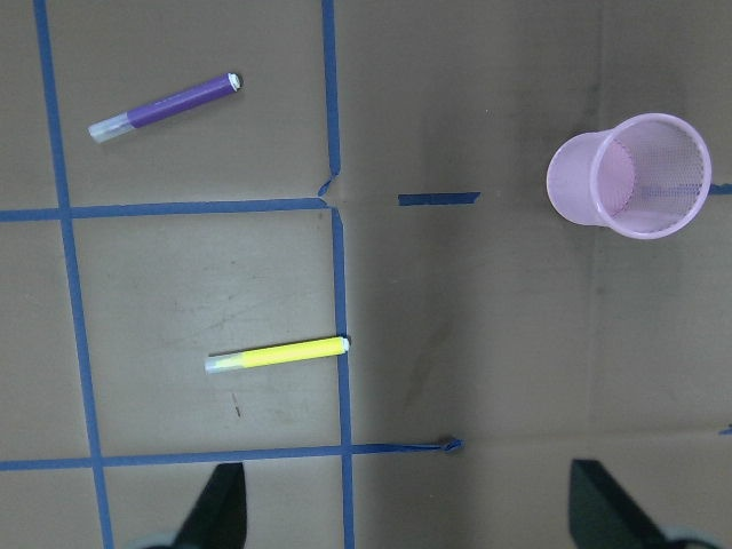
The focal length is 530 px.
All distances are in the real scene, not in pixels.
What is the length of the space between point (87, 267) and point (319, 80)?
0.266 meters

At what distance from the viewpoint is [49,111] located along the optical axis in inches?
17.80

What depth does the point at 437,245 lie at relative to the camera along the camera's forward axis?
1.587 ft

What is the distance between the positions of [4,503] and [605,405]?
594 millimetres

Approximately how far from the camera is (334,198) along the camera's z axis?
473mm

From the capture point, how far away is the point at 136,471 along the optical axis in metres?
0.510

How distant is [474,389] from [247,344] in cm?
21.9

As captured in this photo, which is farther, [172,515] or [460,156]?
[172,515]

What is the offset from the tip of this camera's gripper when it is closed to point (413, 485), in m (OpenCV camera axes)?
(0.030, 0.151, 0.362)

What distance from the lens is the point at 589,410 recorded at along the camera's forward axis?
517 millimetres

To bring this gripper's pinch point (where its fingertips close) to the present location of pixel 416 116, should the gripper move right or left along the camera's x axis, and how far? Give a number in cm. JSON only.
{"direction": "right", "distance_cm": 2.9}

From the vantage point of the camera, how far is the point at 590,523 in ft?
0.434

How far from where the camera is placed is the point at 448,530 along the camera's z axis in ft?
1.748

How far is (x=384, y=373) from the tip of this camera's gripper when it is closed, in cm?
34.4

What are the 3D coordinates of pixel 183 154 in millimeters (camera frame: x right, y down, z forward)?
(-164, -104, 463)

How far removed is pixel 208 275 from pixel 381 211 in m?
0.167

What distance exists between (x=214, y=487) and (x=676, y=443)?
1.771 feet

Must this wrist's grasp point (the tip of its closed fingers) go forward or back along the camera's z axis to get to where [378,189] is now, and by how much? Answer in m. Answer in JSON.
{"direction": "forward", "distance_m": 0.313}

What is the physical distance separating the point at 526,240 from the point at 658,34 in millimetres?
211

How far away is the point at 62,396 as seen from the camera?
1.622 feet

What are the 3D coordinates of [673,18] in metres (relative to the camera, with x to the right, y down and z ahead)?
(0.264, -0.223, 0.460)

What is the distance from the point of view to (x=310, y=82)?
45.7 centimetres

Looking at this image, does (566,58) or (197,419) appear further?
(197,419)

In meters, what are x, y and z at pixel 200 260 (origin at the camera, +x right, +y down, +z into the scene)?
(-0.154, -0.012, 0.478)

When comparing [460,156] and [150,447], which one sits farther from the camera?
[150,447]
